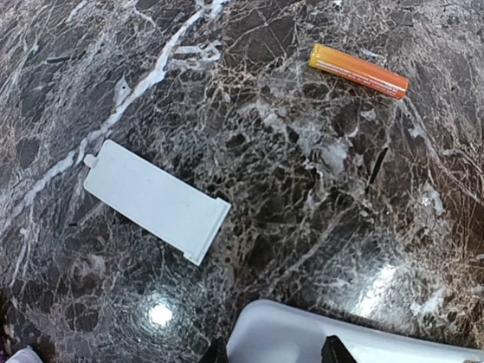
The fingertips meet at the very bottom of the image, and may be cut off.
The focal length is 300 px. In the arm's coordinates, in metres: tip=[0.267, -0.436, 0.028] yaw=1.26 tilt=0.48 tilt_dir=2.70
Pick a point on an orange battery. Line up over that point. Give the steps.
Orange battery: pixel (330, 60)
Where the gripper would land: (276, 347)
Offset right in the picture ≈ 0.024 m
Offset up in the picture ≈ 0.108 m
Picture right, in the arm's axes = (cos(yaw), sin(yaw)) = (cos(1.26), sin(1.26)) = (0.306, 0.952)
Picture up, in the arm's axes = (-sin(yaw), cos(yaw)) = (-0.952, 0.306)
Move = offset right × picture right + offset up × picture up = 0.024 × (0.306, 0.952) + 0.108 × (-0.952, 0.306) = (-0.095, 0.056) m
Target = tip + move = (0.267, -0.436) + (-0.095, 0.056) = (0.172, -0.380) m
Length of the move = √((-0.095)² + 0.056²) = 0.110 m
Lined up before the move (within 0.02 m)? 0.110 ≥ 0.02, so no
